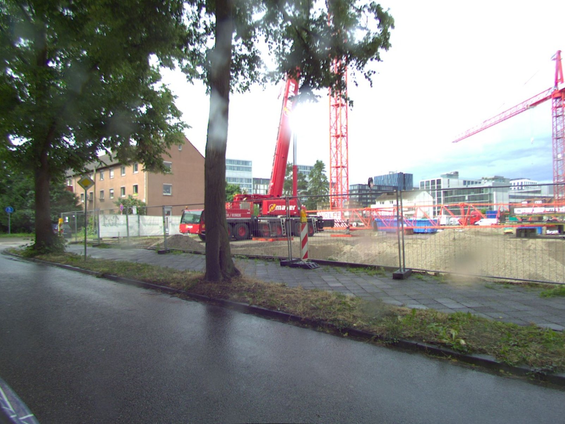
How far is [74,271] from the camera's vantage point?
11.2 m

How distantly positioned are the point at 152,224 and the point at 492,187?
96.6 ft

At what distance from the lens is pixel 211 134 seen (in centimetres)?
729

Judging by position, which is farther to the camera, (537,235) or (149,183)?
(149,183)

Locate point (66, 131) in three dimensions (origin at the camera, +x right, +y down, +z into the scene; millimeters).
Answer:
(-8281, -2979, 13363)

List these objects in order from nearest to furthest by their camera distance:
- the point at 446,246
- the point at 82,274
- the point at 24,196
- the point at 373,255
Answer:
1. the point at 82,274
2. the point at 446,246
3. the point at 373,255
4. the point at 24,196

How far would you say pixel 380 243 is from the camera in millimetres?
28721

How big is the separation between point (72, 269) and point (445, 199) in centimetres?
1127

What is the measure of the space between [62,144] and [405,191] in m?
13.2

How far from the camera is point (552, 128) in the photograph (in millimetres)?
74444

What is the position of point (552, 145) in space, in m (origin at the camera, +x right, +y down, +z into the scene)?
(56.31, -13.47, 74.29)

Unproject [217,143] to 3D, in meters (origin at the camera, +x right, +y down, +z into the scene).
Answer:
(-1.34, -1.37, 7.25)

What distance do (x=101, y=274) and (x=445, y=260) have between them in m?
15.7

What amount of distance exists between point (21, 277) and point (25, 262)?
527 centimetres

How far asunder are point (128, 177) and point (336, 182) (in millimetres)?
29255

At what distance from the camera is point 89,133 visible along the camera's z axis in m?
15.1

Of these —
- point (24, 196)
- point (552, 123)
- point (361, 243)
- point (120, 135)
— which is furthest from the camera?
point (552, 123)

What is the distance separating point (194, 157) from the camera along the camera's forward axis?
4748cm

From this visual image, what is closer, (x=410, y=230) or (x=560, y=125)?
(x=410, y=230)

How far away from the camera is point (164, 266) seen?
36.9 ft

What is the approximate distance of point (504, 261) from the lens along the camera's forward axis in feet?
59.6

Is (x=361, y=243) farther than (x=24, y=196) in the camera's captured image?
No

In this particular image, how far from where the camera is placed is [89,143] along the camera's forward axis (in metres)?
17.8
